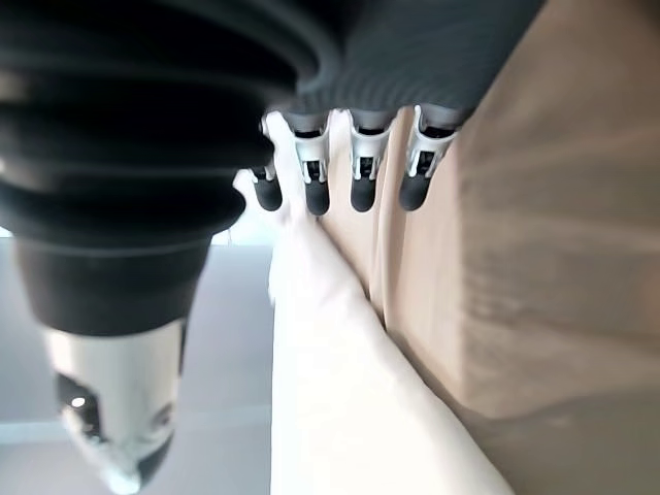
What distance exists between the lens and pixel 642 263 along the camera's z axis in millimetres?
285

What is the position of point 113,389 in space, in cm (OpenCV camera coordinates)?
(-3.7, 2.3, 6.1)

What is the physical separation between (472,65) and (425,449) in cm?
28.4

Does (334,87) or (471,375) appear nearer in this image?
(334,87)

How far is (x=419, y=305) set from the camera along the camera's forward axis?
0.311 meters

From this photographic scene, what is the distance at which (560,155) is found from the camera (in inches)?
11.24

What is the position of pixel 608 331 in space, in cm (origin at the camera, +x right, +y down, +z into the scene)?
(25.1, 5.8, 27.9)

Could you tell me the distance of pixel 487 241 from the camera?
0.279 m

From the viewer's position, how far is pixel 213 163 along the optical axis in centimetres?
5.6

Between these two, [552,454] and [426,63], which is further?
[552,454]

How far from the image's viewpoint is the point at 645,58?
11.39 inches

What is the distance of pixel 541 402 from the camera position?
0.270 metres

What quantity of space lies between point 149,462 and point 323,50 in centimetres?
10.2

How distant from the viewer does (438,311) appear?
0.293 meters

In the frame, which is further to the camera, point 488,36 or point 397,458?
point 397,458

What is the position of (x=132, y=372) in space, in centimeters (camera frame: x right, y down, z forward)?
(-3.4, 2.0, 6.0)

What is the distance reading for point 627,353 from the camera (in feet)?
0.912

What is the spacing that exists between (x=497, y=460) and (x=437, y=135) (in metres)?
0.262

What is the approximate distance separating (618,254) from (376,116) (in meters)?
0.300

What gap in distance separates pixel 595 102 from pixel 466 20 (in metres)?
0.326

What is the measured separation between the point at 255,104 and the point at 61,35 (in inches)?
1.14
